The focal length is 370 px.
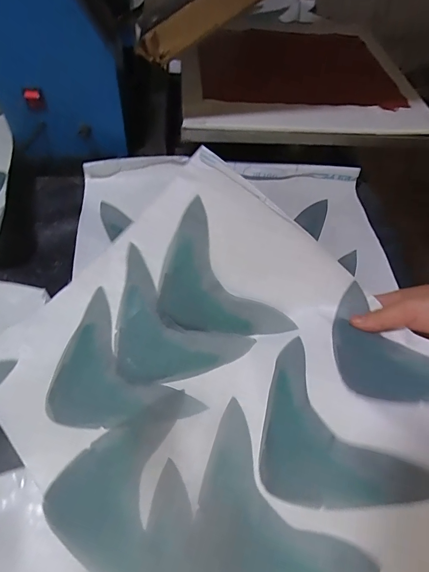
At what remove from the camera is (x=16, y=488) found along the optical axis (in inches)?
12.96

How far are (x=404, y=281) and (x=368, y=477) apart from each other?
1205mm

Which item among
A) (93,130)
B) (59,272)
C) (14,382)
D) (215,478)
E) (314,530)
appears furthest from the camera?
(93,130)

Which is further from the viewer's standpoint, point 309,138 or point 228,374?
point 309,138

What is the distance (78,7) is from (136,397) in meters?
0.440

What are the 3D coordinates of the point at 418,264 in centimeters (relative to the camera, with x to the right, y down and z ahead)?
(73.0, -7.8, 130.8)

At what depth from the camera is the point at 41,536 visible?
1.017ft

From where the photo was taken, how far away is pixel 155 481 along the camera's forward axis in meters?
0.343

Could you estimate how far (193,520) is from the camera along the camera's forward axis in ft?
1.072

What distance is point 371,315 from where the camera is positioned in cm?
37.8

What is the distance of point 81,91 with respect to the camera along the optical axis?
0.487 metres

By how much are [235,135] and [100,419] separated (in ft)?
1.318

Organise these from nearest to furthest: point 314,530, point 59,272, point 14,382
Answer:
point 314,530, point 14,382, point 59,272

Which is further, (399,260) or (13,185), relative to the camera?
(399,260)

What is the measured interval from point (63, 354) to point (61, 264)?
0.434ft

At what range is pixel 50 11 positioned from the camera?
1.368 feet

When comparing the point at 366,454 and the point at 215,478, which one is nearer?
the point at 366,454

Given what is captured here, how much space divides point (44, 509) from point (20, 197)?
1.298 feet

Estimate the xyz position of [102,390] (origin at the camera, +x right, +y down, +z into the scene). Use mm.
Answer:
(-118, 110, 386)

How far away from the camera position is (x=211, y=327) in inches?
16.44

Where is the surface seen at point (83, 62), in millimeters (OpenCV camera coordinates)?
(-164, -281, 459)

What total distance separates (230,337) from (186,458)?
133 millimetres

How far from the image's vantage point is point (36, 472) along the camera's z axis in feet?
1.109
